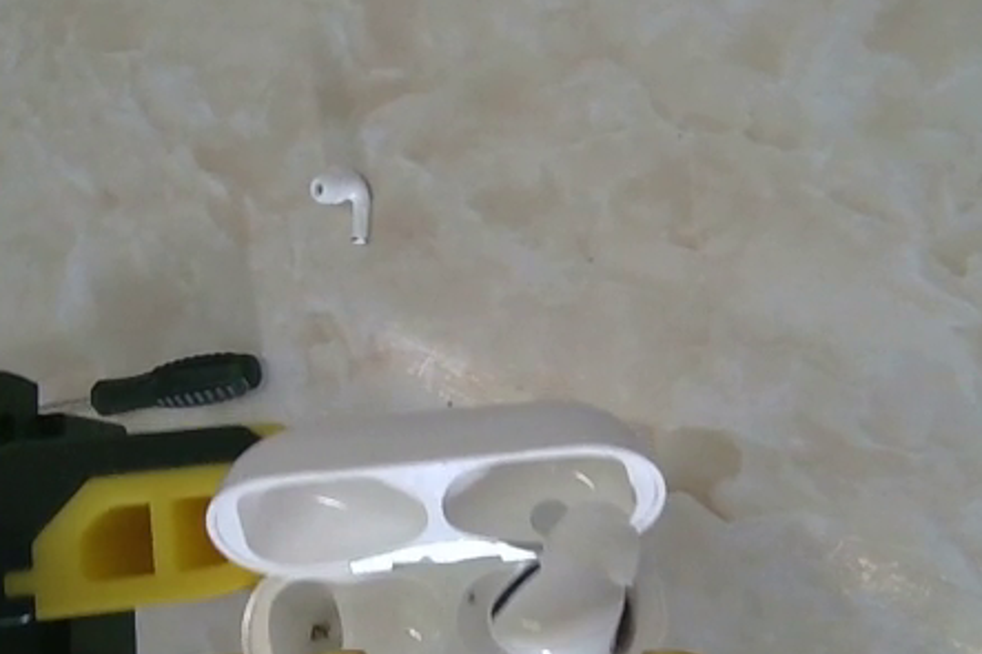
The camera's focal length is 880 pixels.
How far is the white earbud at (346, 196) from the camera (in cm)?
32.8
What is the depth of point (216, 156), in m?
0.367
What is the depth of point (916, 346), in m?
0.284
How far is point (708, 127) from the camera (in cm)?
31.1
